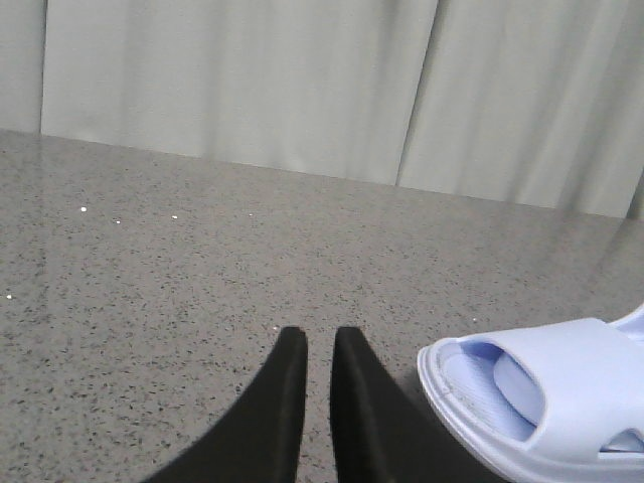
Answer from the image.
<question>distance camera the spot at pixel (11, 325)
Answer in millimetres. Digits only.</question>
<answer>267</answer>
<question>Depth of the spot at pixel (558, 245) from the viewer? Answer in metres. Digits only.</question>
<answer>0.572</answer>
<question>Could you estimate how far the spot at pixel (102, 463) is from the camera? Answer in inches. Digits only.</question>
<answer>8.0</answer>
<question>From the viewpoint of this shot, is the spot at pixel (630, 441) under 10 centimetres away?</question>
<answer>No.</answer>
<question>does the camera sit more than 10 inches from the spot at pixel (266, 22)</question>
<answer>Yes.</answer>
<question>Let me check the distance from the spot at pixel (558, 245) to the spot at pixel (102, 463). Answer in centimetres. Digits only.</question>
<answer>52.0</answer>
